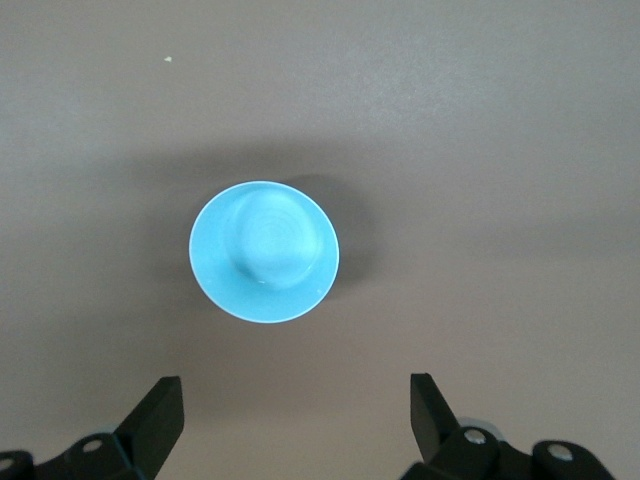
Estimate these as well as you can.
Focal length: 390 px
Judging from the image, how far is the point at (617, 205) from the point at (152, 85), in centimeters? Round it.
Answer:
Roughly 40 cm in a straight line.
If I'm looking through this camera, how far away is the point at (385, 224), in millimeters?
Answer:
Depth: 342 mm.
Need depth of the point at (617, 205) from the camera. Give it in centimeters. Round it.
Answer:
Around 33 cm.
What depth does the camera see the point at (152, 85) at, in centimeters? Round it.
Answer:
About 31 cm from the camera.
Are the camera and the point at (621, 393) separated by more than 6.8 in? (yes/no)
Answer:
Yes.
